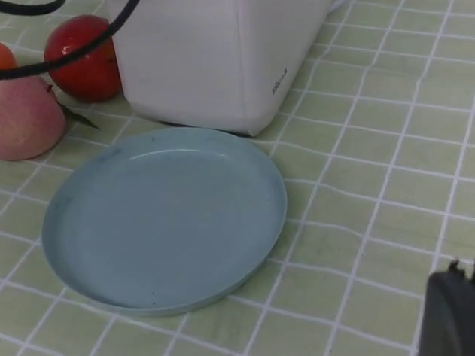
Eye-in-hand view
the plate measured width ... 18.4 centimeters.
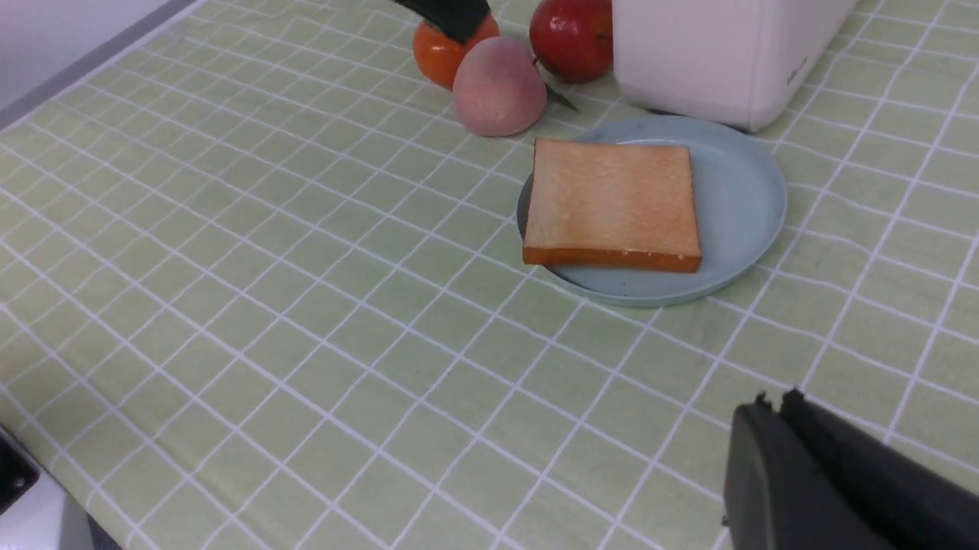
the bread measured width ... 11.3 centimeters.
